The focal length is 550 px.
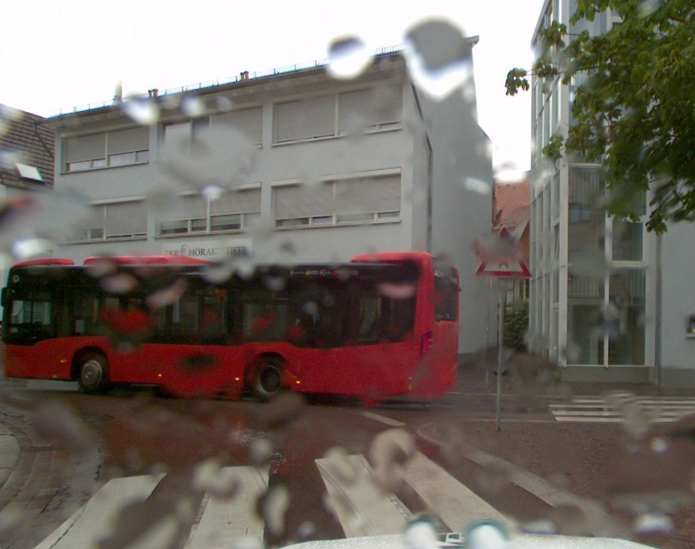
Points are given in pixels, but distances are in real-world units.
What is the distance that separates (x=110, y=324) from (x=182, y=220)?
8355 millimetres

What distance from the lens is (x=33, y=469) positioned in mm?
6667

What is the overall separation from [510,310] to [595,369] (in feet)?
43.0

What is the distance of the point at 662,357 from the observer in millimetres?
13828

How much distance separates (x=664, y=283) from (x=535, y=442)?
32.2 feet

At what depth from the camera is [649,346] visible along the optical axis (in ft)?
48.4

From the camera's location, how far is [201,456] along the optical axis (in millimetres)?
11751

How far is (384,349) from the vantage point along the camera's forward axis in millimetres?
10463

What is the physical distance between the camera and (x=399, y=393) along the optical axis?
1022 cm

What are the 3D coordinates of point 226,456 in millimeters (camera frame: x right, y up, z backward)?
(-2379, -3688, -11530)

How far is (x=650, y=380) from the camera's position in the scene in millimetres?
14600

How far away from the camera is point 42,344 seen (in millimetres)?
13616

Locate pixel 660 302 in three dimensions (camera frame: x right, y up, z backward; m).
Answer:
(8.87, -0.73, -14.13)

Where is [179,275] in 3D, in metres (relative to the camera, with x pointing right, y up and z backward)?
(-3.33, -0.07, -12.25)

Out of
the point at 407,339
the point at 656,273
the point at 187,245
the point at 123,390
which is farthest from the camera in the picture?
the point at 187,245

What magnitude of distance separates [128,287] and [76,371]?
2.21 metres

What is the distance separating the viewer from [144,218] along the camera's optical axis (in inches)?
864

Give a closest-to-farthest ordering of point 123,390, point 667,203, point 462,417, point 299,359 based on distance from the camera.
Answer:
point 667,203
point 462,417
point 299,359
point 123,390

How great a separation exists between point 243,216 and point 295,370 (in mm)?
9469

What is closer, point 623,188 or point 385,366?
point 623,188

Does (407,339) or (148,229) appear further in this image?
(148,229)

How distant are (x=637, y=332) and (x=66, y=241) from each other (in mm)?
21739
